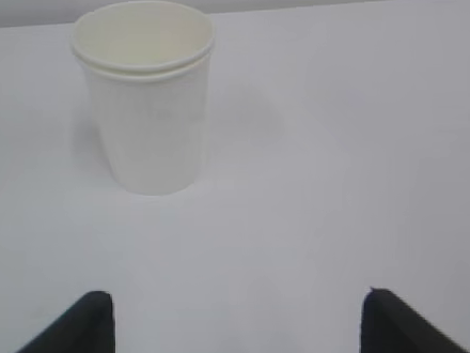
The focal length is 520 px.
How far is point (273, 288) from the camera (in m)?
0.26
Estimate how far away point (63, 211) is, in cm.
29.3
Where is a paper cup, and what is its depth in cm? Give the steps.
Position in the image: (141, 52)
Endpoints: (142, 1), (142, 193)
Size in the image = 193 - 1 = 192 px
Physical size ≈ 10.5 cm
Depth = focal length · physical size / size in the image = 520 · 10.5 / 192 = 28.4 cm
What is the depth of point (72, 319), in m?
0.10
